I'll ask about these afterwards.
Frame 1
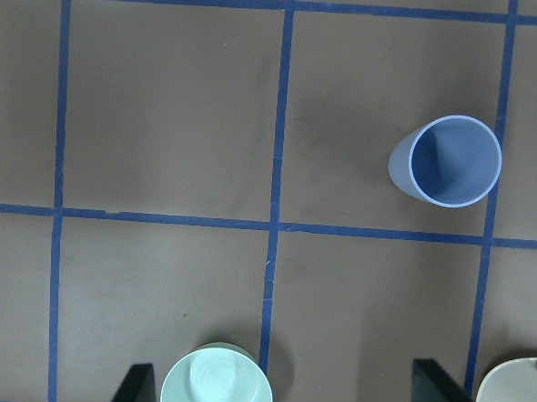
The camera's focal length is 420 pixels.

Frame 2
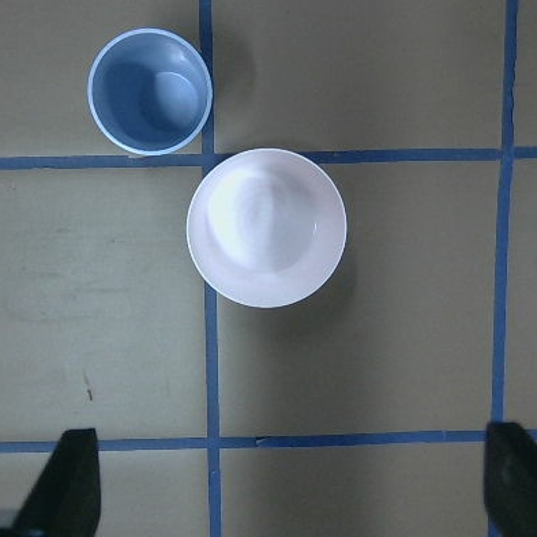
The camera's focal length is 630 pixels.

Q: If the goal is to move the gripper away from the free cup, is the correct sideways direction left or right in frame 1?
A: Left.
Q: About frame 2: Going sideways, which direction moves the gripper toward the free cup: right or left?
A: Left.
